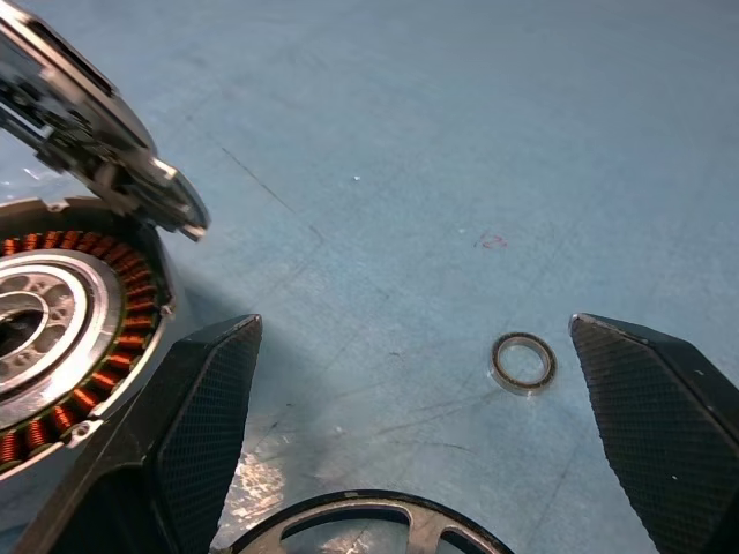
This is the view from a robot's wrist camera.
[request] What distance is pixel (x=499, y=388) from the camera at, in mm? Number only.
[reply] 141
[request] If you measured straight from pixel (x=355, y=517) to pixel (x=253, y=300) with a ruler, what would you get, in mm? Number only.
[reply] 80
[request] Which is at a greater distance from the camera, pixel (x=254, y=516) or pixel (x=609, y=440)?
[reply] pixel (x=254, y=516)
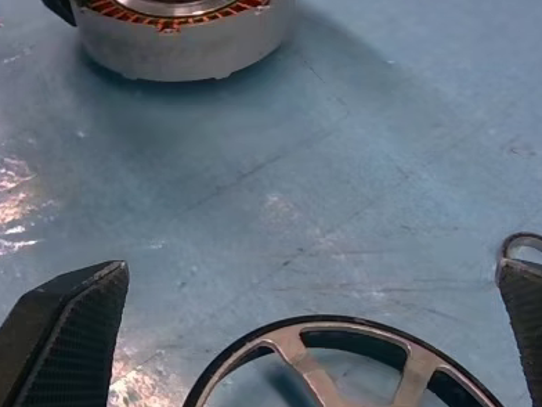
[request] What distance is pixel (x=177, y=32) from the camera at, in mm? Number only.
[reply] 210
[request] If you measured straight from pixel (x=335, y=139) to pixel (x=93, y=179) with a ruler, what would you get, in mm? Number only.
[reply] 92
[request] Which is at a greater distance from the camera, pixel (x=335, y=139) or pixel (x=89, y=366)?
[reply] pixel (x=335, y=139)
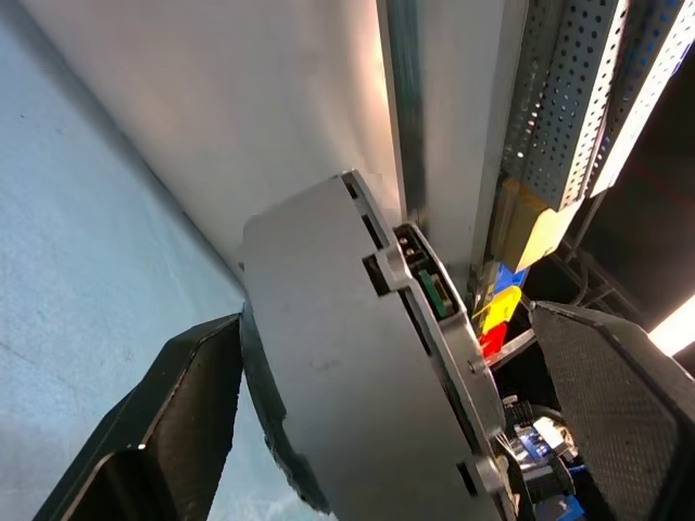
[request] What distance is pixel (x=468, y=495) from the camera at, in mm? Number only.
[reply] 72
[request] If you measured straight from pixel (x=193, y=388) to pixel (x=468, y=495) with a ruler, what would you get, in mm? Number only.
[reply] 50
